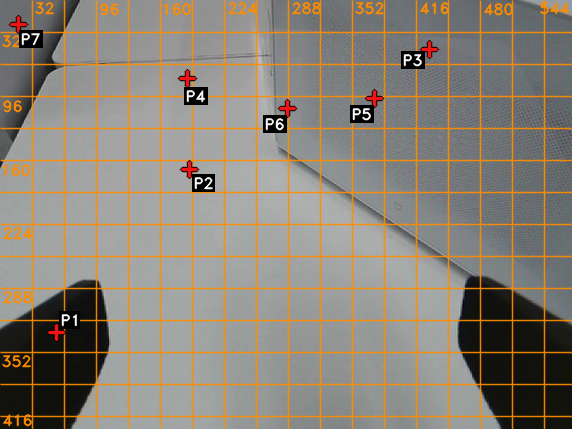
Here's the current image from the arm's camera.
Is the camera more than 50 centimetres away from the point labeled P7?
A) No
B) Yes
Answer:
B
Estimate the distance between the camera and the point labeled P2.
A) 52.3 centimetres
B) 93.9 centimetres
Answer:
A
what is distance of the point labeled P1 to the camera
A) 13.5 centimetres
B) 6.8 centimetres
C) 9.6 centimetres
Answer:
C
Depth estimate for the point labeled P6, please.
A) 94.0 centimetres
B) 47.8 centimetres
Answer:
B
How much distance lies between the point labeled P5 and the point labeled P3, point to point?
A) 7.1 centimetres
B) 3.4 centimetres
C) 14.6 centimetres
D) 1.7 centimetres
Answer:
A
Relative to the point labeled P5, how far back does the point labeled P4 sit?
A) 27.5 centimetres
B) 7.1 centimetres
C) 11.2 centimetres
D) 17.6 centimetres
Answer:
A
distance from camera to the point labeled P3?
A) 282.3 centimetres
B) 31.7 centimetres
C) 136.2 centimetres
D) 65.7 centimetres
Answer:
B
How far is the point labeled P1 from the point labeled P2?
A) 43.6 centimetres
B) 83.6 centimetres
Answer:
A
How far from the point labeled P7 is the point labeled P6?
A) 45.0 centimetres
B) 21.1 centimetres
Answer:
A
